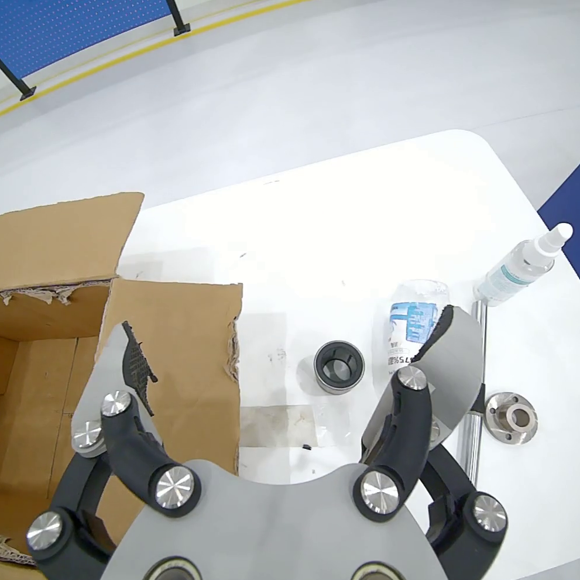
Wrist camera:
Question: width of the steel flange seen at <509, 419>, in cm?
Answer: It measures about 5.3 cm.

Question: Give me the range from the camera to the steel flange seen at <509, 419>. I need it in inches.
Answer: Depth: 11.5 in.

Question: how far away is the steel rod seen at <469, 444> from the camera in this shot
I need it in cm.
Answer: The steel rod seen at <469, 444> sits about 30.0 cm away.

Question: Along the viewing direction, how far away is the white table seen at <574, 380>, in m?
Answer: The depth is 0.313 m.

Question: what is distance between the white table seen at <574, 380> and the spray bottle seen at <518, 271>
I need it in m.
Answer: About 0.162 m apart.

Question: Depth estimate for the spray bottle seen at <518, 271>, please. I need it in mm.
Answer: 286 mm from the camera.

